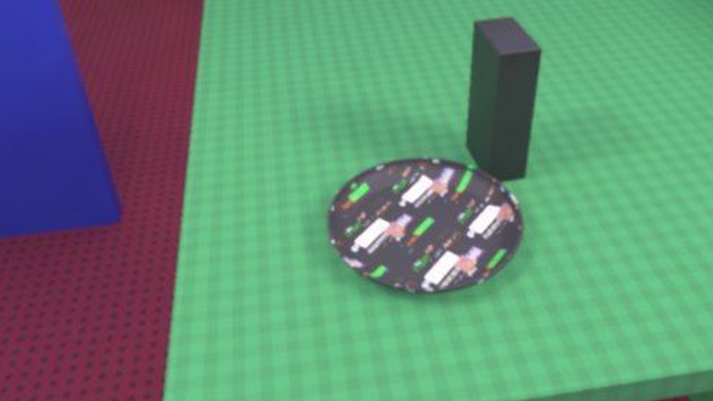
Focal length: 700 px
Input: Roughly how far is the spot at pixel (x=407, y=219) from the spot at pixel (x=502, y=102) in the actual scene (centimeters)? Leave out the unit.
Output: 13.1
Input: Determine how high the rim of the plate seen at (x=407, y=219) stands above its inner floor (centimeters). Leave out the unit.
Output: 1.4
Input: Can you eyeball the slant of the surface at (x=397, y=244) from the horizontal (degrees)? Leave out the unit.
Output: 0
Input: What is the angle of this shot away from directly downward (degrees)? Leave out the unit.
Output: 49
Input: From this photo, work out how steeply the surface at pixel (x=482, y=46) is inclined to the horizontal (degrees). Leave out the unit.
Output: 89
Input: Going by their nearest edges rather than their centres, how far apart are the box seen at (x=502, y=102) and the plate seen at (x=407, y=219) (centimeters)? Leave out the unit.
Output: 0.4
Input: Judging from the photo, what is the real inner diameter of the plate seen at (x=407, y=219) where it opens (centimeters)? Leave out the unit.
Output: 16.0
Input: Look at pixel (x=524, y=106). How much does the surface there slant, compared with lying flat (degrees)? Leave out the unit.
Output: 90
